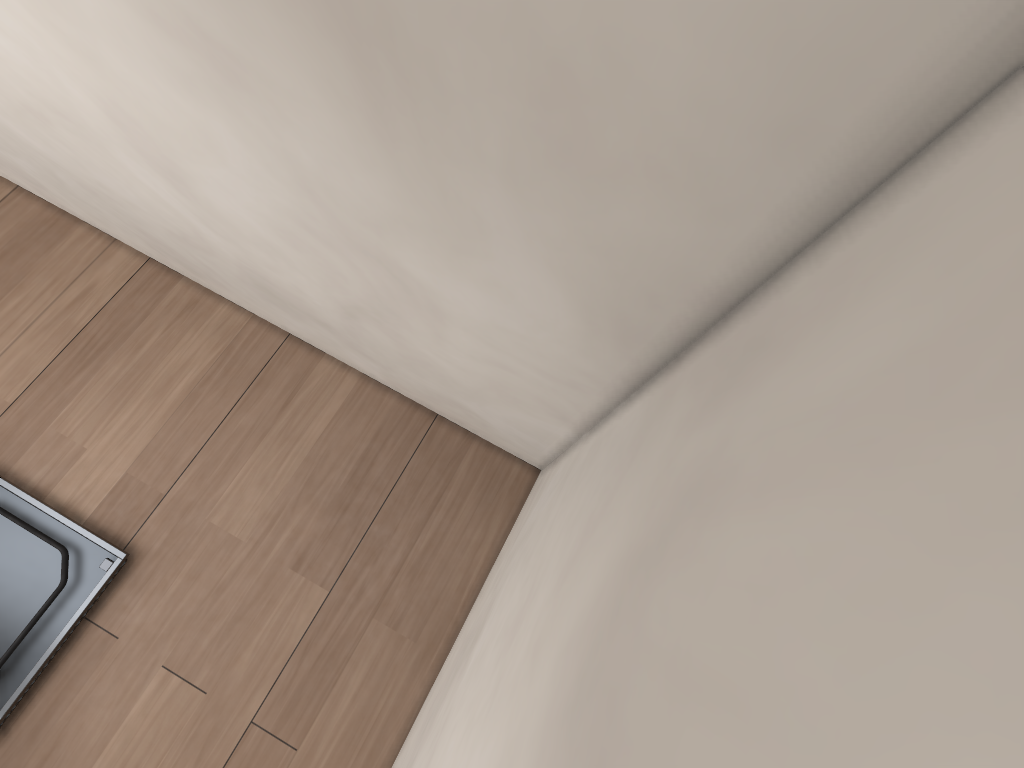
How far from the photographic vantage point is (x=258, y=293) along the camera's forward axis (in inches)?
60.29

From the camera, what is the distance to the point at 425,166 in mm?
511

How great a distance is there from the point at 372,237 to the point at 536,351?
0.334 meters

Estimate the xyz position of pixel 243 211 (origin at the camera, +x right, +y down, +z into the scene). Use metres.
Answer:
(-0.546, -0.351, 0.920)

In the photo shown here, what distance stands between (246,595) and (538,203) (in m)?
1.766

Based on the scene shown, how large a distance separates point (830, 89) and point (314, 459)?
1841 mm

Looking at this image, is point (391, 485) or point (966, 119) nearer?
point (966, 119)

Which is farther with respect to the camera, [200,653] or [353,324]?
[200,653]

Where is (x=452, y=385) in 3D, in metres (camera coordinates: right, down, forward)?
(-0.175, 0.004, 1.327)

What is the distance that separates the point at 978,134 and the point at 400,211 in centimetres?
56.4

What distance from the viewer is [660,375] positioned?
635 mm

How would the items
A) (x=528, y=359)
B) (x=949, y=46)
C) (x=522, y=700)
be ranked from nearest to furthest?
1. (x=949, y=46)
2. (x=522, y=700)
3. (x=528, y=359)

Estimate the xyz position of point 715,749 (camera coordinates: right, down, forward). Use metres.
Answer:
(0.084, 0.151, 0.186)

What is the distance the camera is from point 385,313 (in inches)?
41.16

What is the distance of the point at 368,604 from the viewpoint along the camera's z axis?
1630 mm

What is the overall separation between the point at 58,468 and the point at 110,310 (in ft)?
2.137

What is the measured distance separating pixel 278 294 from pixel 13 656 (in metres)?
1.475

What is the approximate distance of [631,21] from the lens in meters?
0.286

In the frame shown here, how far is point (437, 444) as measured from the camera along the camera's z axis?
182.0cm

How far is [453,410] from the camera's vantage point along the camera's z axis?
164.1 centimetres

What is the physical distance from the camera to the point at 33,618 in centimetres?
148.1

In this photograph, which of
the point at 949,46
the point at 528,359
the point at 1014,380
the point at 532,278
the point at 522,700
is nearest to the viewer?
the point at 1014,380

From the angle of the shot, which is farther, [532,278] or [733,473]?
[532,278]
